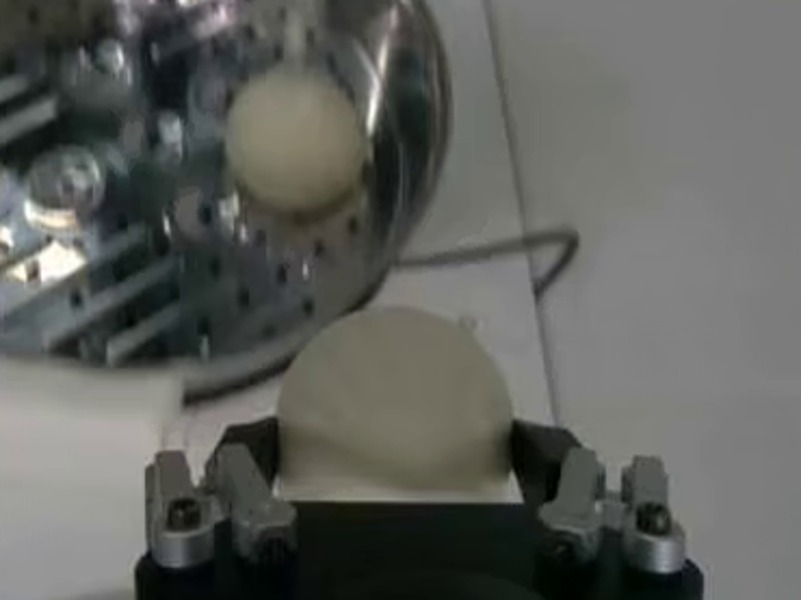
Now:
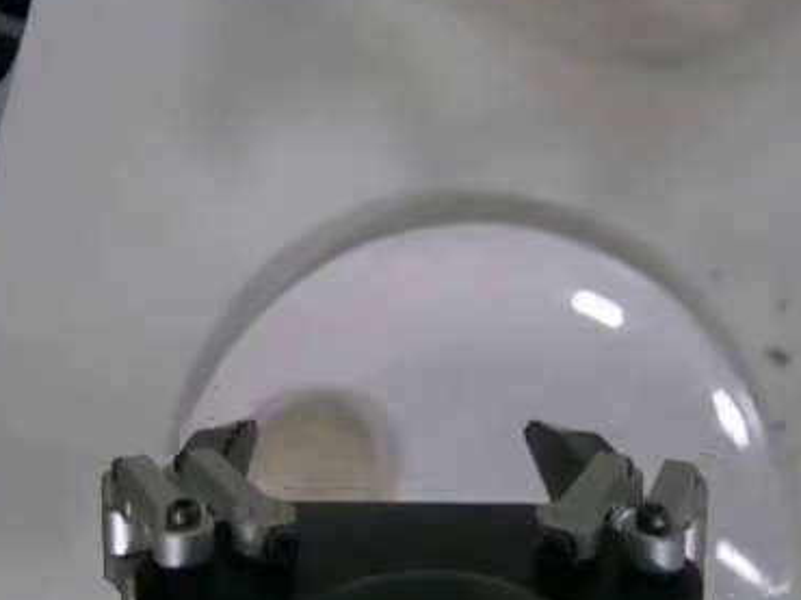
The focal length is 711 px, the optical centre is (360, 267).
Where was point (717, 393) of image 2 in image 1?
out of view
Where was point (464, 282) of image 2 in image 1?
out of view
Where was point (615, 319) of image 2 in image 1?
out of view
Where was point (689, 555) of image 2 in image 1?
on the gripper
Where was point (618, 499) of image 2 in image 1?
on the gripper
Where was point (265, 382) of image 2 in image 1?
out of view
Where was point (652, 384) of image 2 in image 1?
out of view
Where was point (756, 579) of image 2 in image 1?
out of view
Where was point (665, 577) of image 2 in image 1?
on the gripper
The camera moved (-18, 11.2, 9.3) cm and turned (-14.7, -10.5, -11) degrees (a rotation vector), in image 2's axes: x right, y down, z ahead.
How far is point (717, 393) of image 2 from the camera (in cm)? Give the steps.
Match in image 1: out of view, so can't triangulate
Estimated depth ≈ 37.3 cm
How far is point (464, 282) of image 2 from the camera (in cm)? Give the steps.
Match in image 1: out of view, so can't triangulate
Estimated depth ≈ 37.2 cm
